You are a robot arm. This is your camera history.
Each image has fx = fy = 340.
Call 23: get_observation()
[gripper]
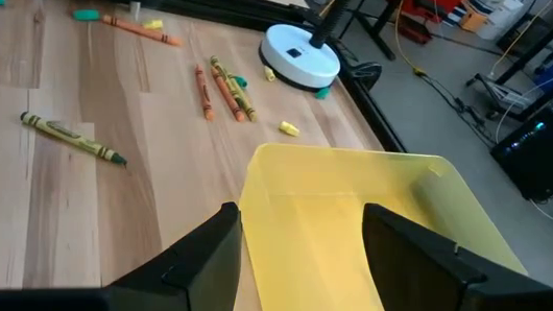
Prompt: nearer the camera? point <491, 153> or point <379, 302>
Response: Point <379, 302>

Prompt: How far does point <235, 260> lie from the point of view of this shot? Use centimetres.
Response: 9.0 centimeters

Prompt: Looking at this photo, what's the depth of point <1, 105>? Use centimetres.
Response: 28.4 centimeters

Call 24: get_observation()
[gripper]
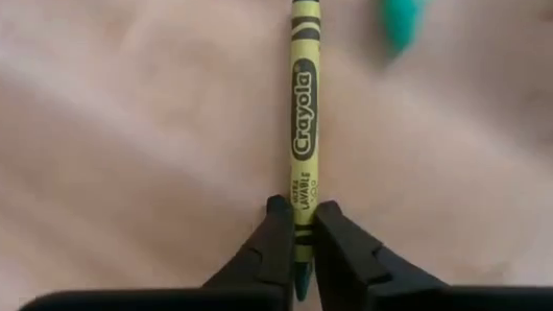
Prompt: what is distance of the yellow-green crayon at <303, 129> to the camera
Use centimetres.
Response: 9.4 centimeters

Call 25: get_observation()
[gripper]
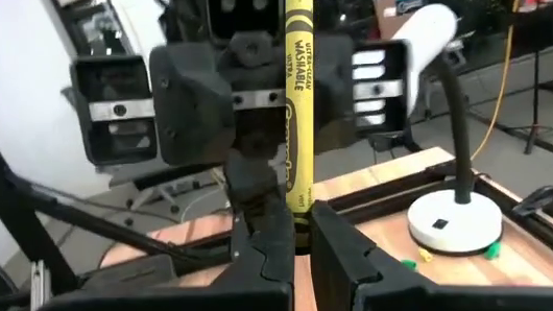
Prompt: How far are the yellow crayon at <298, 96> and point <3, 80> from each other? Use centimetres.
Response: 361.1 centimeters

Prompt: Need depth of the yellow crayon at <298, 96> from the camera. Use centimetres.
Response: 10.2 centimeters

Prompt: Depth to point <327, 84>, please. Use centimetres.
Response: 17.3 centimeters

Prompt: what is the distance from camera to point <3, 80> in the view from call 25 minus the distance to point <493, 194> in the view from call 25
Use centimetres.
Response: 228.6 centimeters

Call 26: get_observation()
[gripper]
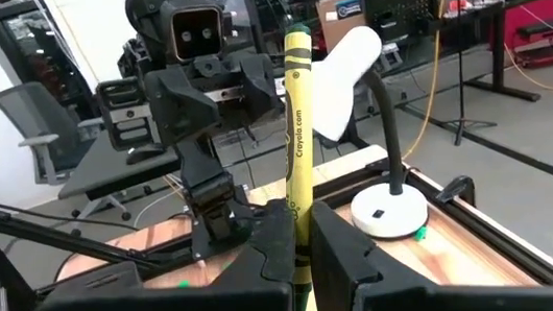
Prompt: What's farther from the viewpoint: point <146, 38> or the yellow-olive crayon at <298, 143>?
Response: Point <146, 38>

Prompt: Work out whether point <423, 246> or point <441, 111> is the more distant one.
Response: Point <441, 111>

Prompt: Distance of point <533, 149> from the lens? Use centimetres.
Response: 203.1 centimeters

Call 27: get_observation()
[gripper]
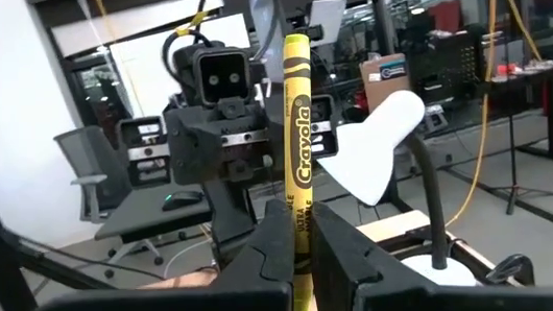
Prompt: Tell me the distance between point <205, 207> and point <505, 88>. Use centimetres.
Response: 204.2 centimeters

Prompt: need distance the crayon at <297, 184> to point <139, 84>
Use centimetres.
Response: 309.2 centimeters

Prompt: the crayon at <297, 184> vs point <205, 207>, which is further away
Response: Point <205, 207>

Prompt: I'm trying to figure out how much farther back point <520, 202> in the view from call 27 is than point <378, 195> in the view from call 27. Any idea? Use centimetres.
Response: 173.8 centimeters

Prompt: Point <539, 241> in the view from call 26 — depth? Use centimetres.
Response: 144.3 centimeters

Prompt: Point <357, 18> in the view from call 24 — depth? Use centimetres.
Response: 9.3 centimeters

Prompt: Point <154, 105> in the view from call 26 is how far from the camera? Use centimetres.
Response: 27.4 centimeters

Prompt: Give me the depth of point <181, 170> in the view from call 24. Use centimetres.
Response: 10.2 centimeters

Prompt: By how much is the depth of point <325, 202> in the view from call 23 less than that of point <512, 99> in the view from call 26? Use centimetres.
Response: 231.6 centimeters

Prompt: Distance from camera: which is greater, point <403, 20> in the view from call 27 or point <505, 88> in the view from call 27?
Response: Point <403, 20> in the view from call 27

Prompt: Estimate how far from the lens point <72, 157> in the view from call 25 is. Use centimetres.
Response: 317.5 centimeters

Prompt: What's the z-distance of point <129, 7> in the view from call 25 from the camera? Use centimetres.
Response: 271.6 centimeters

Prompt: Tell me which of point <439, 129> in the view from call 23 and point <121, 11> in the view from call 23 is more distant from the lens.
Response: Point <439, 129> in the view from call 23

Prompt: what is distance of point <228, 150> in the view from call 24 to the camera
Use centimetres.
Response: 10.0 centimeters

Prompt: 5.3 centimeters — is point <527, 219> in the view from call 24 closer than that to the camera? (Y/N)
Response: N

